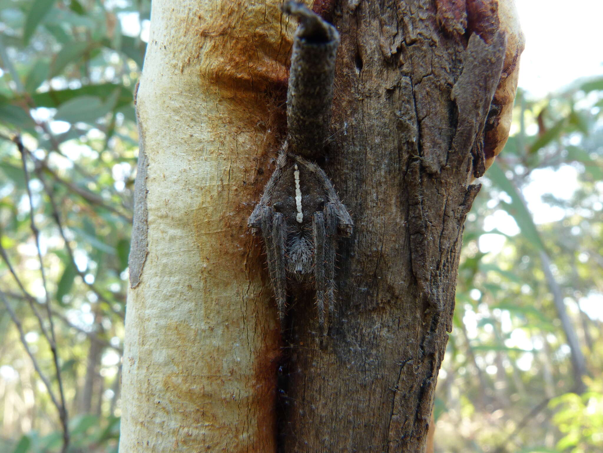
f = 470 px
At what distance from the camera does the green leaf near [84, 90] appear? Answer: It's roughly 389 mm from the lens.
